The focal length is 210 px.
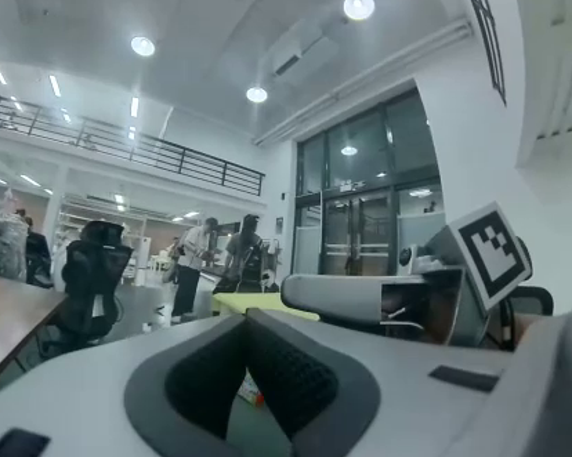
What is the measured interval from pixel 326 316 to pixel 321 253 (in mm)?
4601

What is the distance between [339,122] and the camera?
4.588 meters

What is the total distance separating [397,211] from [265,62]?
4.148 meters

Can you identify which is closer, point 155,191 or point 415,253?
point 415,253

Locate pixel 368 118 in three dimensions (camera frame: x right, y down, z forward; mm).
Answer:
(1841, -2324, 4142)

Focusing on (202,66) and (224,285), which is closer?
(224,285)

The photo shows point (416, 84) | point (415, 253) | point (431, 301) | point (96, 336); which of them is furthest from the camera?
point (416, 84)

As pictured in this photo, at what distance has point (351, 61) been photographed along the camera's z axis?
11.678 ft

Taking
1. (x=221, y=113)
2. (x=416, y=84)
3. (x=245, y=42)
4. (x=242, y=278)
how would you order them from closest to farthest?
(x=242, y=278) → (x=416, y=84) → (x=245, y=42) → (x=221, y=113)

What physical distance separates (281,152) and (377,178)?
9.433 feet

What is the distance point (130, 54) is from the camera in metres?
2.990

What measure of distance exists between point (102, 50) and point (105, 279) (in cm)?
540.1

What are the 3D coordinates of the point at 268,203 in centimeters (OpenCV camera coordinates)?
(-47.4, -69.8, 583.3)

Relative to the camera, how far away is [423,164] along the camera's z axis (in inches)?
128.87

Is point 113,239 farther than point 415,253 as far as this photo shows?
Yes

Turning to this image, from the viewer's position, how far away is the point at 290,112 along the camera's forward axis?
5.062 metres

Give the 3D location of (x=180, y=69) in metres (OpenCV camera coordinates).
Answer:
(-2.389, -3.845, 3.779)

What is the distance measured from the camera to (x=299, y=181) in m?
5.536

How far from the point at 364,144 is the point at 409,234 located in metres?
2.043

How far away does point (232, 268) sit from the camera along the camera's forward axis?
232.5 cm

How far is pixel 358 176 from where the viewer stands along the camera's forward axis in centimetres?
426.9

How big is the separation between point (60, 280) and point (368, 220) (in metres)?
4.413

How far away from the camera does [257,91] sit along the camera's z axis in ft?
13.459
